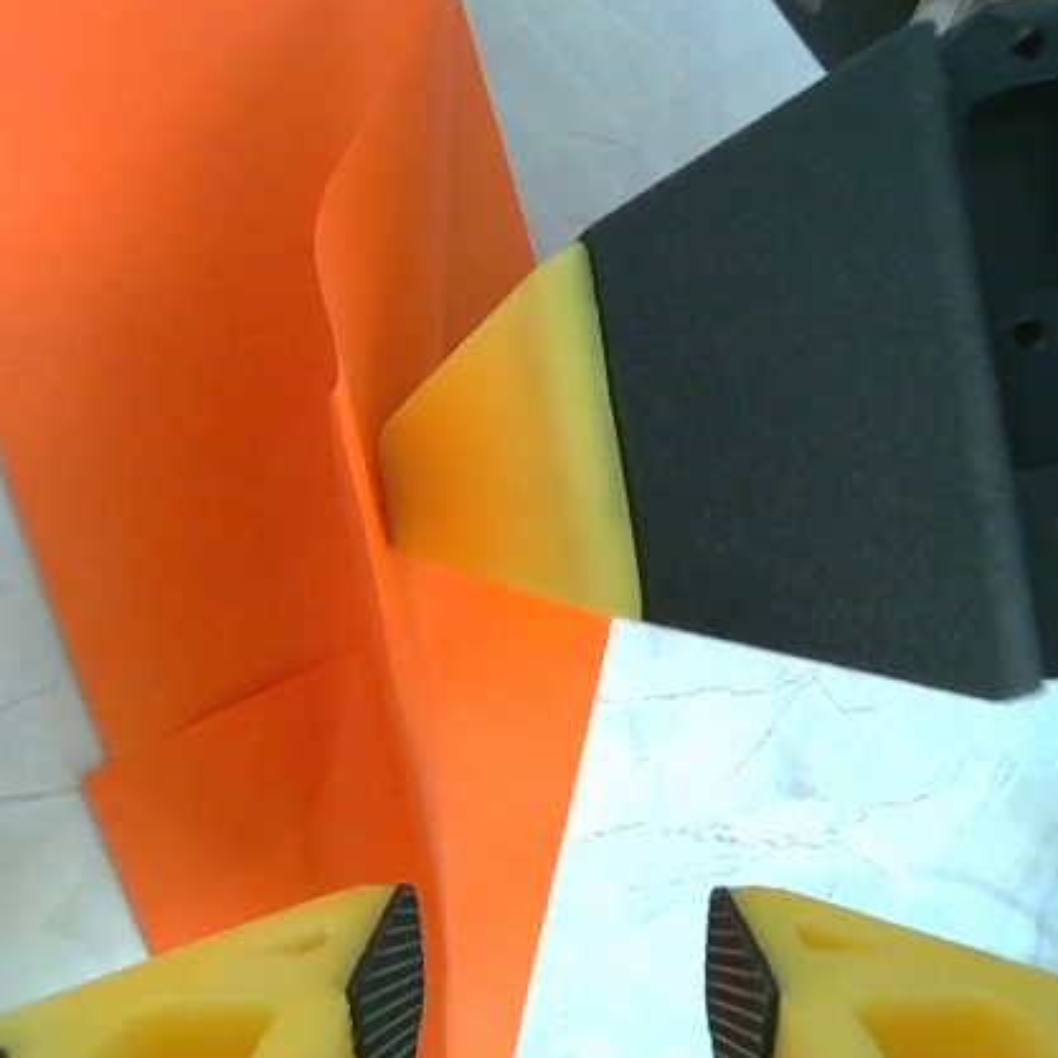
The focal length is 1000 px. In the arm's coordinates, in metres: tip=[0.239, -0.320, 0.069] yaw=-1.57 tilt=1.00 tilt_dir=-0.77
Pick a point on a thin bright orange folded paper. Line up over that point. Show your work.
Thin bright orange folded paper: pixel (135, 280)
Where the gripper would land: (266, 891)
Offset right in the picture ~ -0.023 m
Offset up in the picture ~ 0.076 m
Picture right, in the arm's axes = (cos(yaw), sin(yaw)) = (cos(-1.57), sin(-1.57)) = (0.001, -1.000)
Picture up, in the arm's axes = (-sin(yaw), cos(yaw)) = (1.000, 0.001)
Move = offset right * picture right + offset up * picture up = -0.023 * (0.001, -1.000) + 0.076 * (1.000, 0.001) = (0.076, 0.023) m
New position = tip + move = (0.239, -0.320) + (0.076, 0.023) = (0.315, -0.297) m
Distance to move = sqrt(0.076**2 + 0.023**2) = 0.079 m
Lined up already (within 0.02 m)? 0.079 >= 0.02, so no
